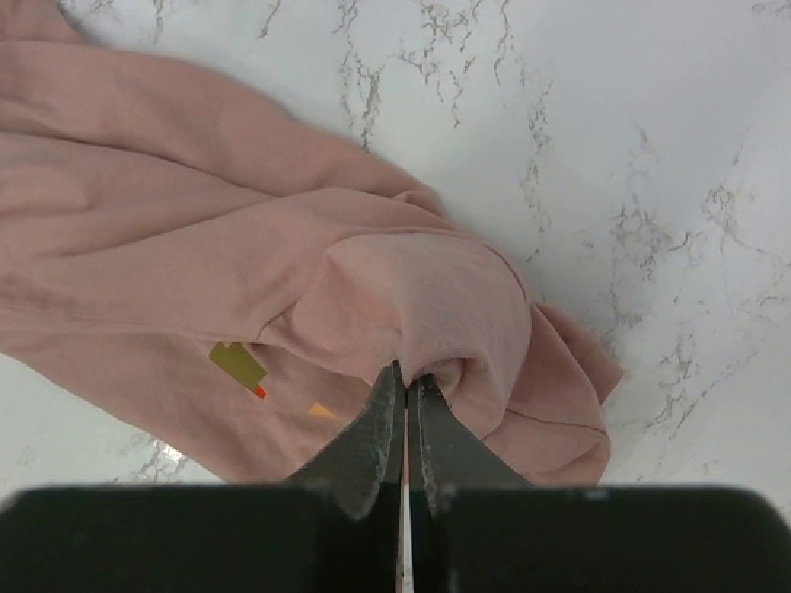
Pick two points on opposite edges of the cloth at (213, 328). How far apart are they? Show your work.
Actual size ≈ 19.7 cm
Endpoints: (155, 436), (321, 131)
Apparent size = √((321 - 155)² + (436 - 131)²) = 347 px
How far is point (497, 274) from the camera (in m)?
0.24
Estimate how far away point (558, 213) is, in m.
0.31
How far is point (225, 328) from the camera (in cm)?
28.7
